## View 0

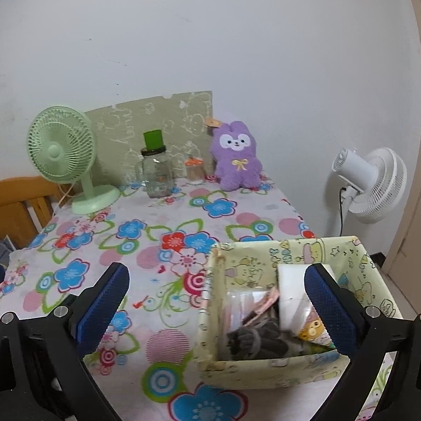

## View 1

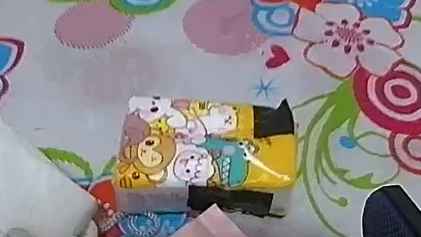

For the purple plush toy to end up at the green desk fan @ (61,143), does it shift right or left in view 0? Left.
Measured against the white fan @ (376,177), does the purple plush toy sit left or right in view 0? Left.
